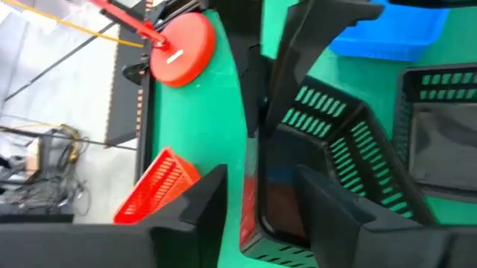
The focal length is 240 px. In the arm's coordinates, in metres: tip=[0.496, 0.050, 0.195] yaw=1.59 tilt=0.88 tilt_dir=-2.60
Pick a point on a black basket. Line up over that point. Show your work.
Black basket: pixel (434, 137)
Where the gripper would land: (263, 178)
Offset right in the image ≈ 0.097 m
Offset up in the image ≈ 0.063 m
Image right, in the arm's axes = (cos(yaw), sin(yaw)) = (cos(1.59), sin(1.59)) = (-0.019, 1.000)
Image up, in the arm's axes = (-sin(yaw), cos(yaw)) = (-1.000, -0.019)
Move = offset right × image right + offset up × image up = 0.097 × (-0.019, 1.000) + 0.063 × (-1.000, -0.019) = (-0.065, 0.096) m
Goal = tip + move = (0.496, 0.050) + (-0.065, 0.096) = (0.431, 0.146) m
Distance to move = √((-0.065)² + 0.096²) = 0.116 m
Lined up before moving (within 0.02 m)? 0.116 ≥ 0.02, so no
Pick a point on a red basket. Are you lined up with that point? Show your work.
Red basket: pixel (171, 175)
Where the gripper would land: (263, 178)
Offset right in the image ≈ -0.239 m
Offset up in the image ≈ 0.064 m
Image right, in the arm's axes = (cos(yaw), sin(yaw)) = (cos(1.59), sin(1.59)) = (-0.019, 1.000)
Image up, in the arm's axes = (-sin(yaw), cos(yaw)) = (-1.000, -0.019)
Move = offset right × image right + offset up × image up = -0.239 × (-0.019, 1.000) + 0.064 × (-1.000, -0.019) = (-0.059, -0.240) m
Goal = tip + move = (0.496, 0.050) + (-0.059, -0.240) = (0.437, -0.190) m
Distance to move = √((-0.059)² + (-0.240)²) = 0.247 m
Lined up (within 0.02 m)? 0.247 ≥ 0.02, so no
